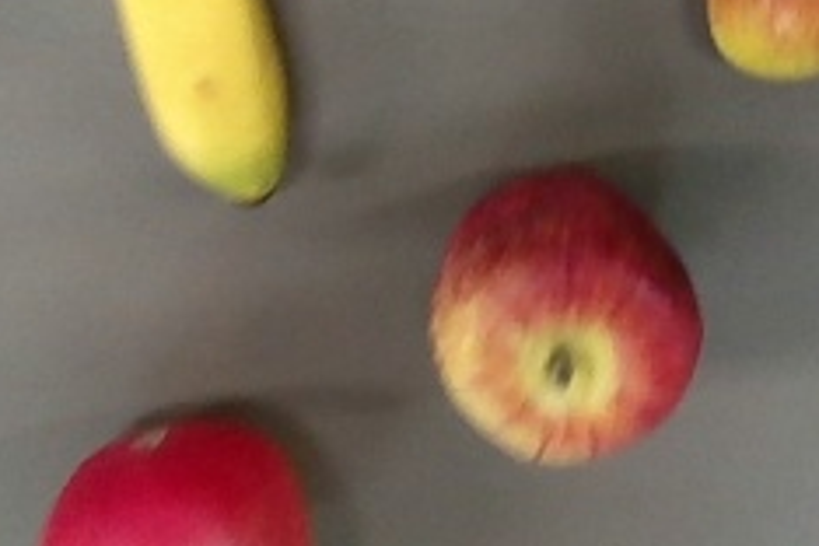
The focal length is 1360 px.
camera to the round red crowned fruit @ (180, 540) distance pls
Measure in centimetres. Number only.
Answer:
36.9
Find the true width of the apple @ (568, 323). Measure in centimetres. Number only.
Answer:
7.3
How far does the apple @ (568, 323) lie from the point of view of this shot, in centimetres? Number only.
Answer:
33.1
